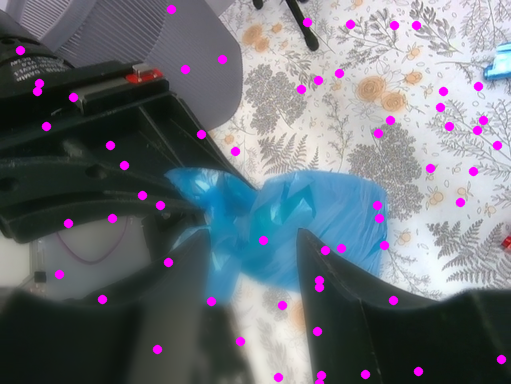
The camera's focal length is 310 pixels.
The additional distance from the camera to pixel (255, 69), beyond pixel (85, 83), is 42 centimeters.
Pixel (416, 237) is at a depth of 37 centimeters.
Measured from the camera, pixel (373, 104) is 44 centimeters away.
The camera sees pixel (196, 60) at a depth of 47 centimeters.
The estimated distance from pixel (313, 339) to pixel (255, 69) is 54 centimeters.
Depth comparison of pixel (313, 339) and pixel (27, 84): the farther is pixel (27, 84).
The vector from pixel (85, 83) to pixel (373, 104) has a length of 38 centimeters.
